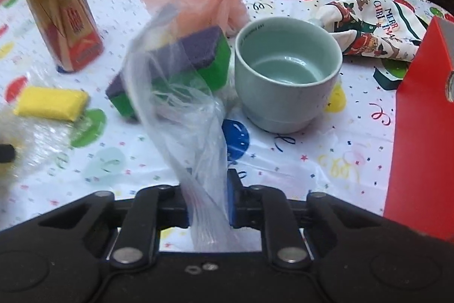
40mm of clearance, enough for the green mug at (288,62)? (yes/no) no
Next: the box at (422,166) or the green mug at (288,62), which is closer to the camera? the box
